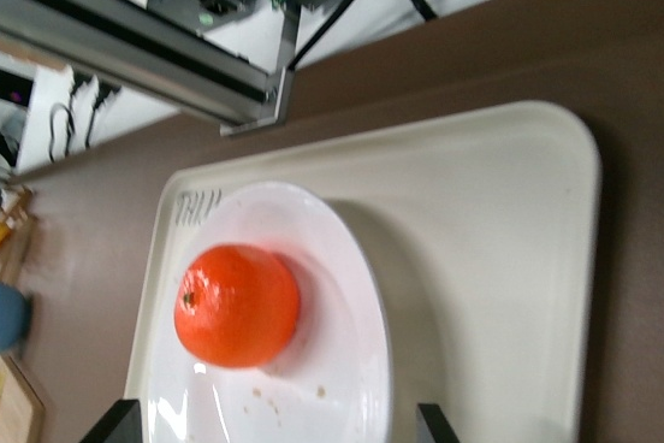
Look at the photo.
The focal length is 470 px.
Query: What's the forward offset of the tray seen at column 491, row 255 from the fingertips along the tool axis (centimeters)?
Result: 4.3cm.
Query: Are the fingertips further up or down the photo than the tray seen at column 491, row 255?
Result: Down.
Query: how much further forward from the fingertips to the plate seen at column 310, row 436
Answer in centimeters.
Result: 9.1cm.
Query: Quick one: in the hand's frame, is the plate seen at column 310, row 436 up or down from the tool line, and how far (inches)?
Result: Down 2.3in.
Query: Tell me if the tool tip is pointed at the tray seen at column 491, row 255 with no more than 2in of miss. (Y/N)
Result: N.
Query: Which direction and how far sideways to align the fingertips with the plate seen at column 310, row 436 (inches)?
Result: Right 0.4in.
